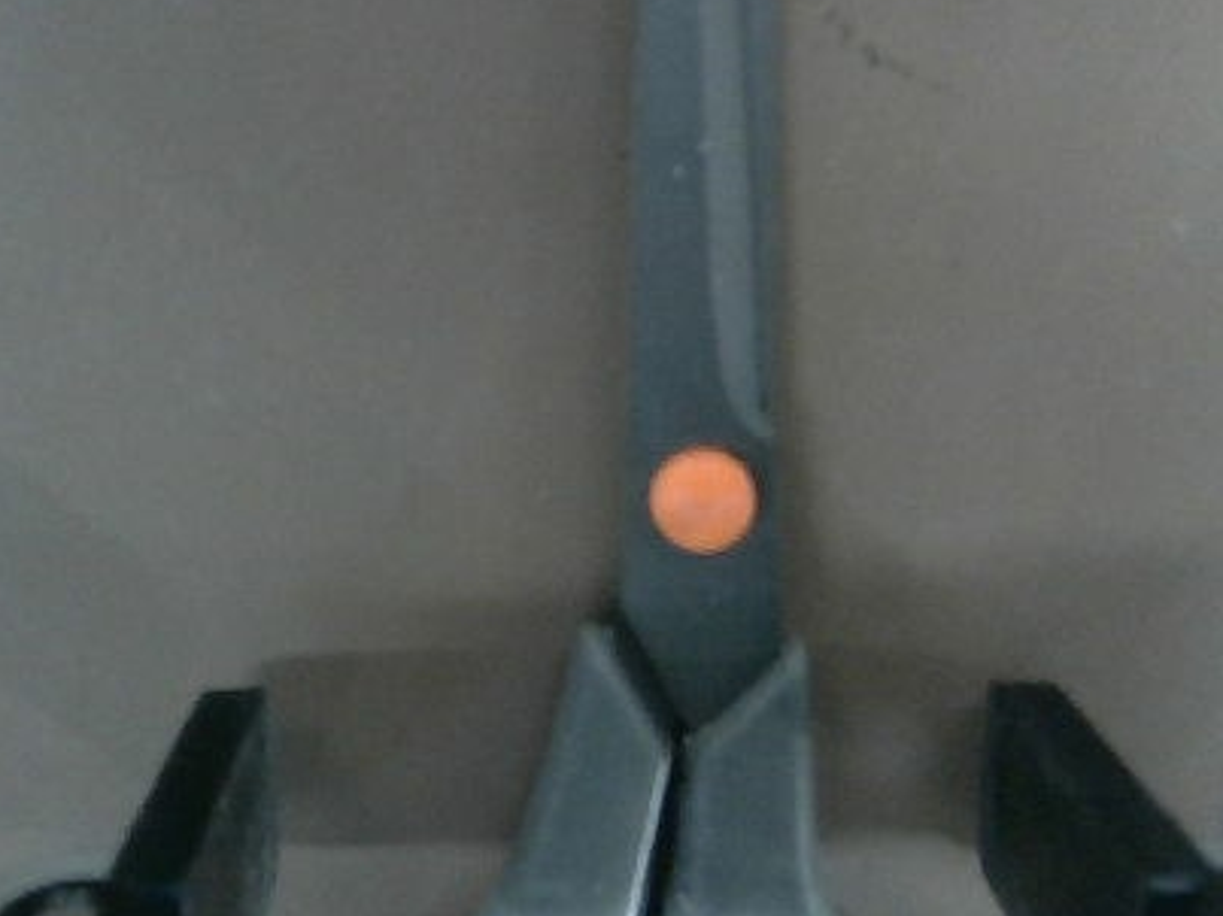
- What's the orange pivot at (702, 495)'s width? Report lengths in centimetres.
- 1.0 centimetres wide.
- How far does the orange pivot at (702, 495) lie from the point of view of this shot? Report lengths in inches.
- That's 5.3 inches.
